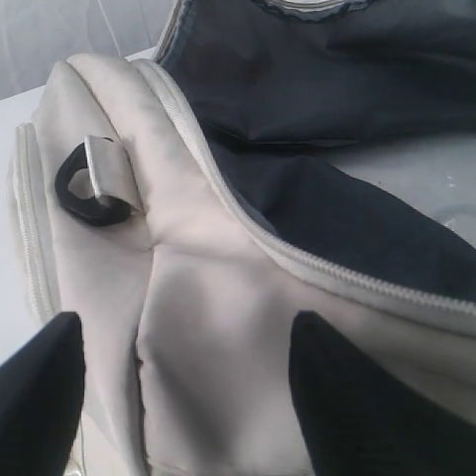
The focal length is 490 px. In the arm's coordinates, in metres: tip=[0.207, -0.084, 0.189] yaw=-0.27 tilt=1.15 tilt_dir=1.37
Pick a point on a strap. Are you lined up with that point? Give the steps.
Strap: at (93, 194)
Spot straight below the gripper: (196, 380)
Error right in the picture ≈ -0.039 m
Error up in the picture ≈ 0.082 m
Picture right, in the arm's axes = (cos(yaw), sin(yaw)) = (cos(-0.27), sin(-0.27)) = (0.964, -0.267)
Picture up, in the arm's axes = (-sin(yaw), cos(yaw)) = (0.267, 0.964)
Move = error right × picture right + error up × picture up = -0.039 × (0.964, -0.267) + 0.082 × (0.267, 0.964) = (-0.016, 0.089) m
Target = tip + move = (0.207, -0.084) + (-0.016, 0.089) = (0.191, 0.005) m
Distance to move = √((-0.016)² + 0.089²) = 0.090 m
Lined up (within 0.02 m)? 0.090 ≥ 0.02, so no
